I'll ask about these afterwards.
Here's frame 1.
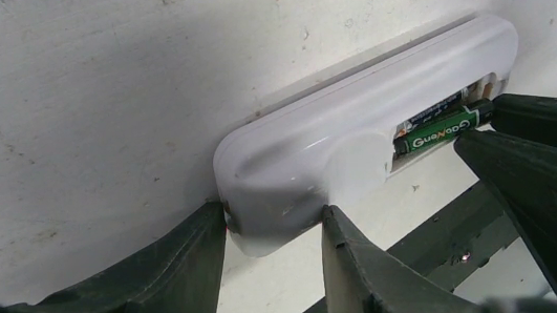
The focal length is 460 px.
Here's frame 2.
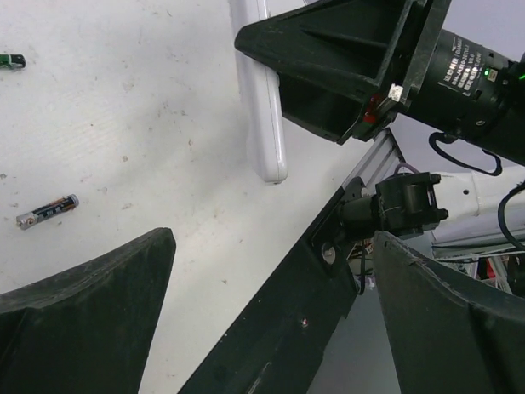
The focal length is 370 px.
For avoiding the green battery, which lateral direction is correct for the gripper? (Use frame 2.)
right

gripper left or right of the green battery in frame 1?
left

